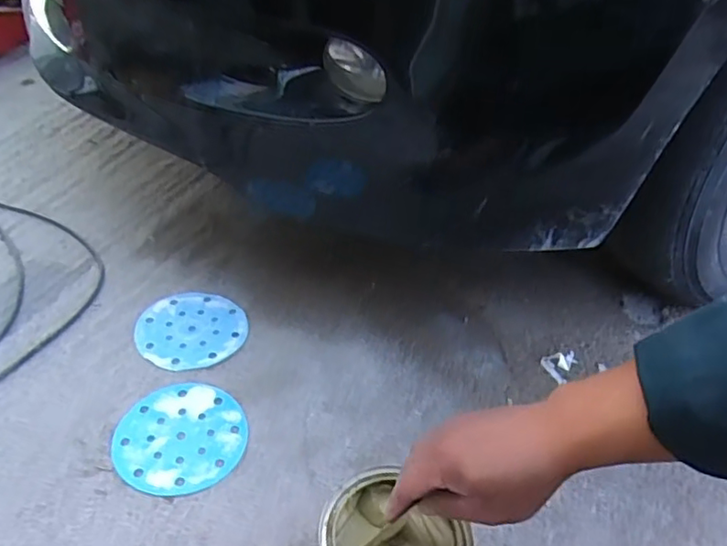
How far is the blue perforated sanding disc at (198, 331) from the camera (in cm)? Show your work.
Endpoints: (133, 338), (248, 324)
Actual span ≈ 15.5 cm
Apparent span = √((248 − 133)² + (338 − 324)²) = 116 px
Focal length ≈ 600 px
Depth = focal length × actual span / apparent span = 600 × 15.5 / 116 = 80.2 cm
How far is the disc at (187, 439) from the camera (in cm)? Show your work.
Endpoints: (111, 439), (248, 439)
Actual span ≈ 15.5 cm
Apparent span = 248 − 111 = 137 px
Depth = focal length × actual span / apparent span = 600 × 15.5 / 137 = 67.9 cm
